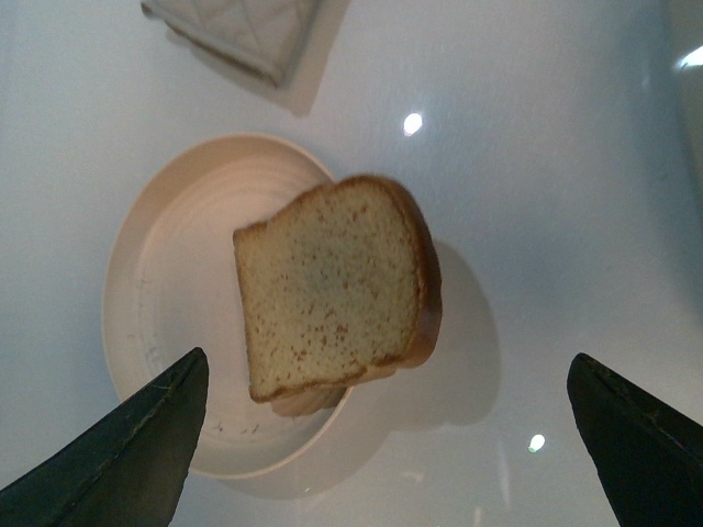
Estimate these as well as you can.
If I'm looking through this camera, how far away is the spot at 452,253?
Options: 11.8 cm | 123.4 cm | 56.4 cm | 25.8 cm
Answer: 25.8 cm
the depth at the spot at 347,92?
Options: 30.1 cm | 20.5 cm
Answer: 30.1 cm
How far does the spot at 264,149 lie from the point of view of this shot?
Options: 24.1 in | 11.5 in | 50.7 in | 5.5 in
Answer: 11.5 in
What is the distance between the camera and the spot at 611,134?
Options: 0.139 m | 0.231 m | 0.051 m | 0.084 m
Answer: 0.231 m
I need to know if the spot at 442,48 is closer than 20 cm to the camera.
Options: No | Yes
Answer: No
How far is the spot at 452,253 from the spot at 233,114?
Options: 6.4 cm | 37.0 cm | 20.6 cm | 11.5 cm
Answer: 20.6 cm
